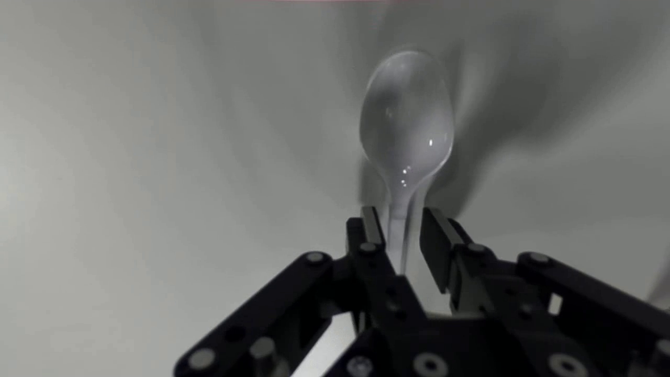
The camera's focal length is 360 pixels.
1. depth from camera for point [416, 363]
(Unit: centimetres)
It's 6.9 cm away.
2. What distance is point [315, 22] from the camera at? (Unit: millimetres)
Point [315, 22] sits about 146 mm away.
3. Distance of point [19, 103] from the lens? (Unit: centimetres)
17.9 cm.
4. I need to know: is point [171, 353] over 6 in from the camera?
Yep
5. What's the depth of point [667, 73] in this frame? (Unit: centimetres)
Looks like 13.6 cm.
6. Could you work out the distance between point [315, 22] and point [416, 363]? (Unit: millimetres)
About 130 mm, straight-line.
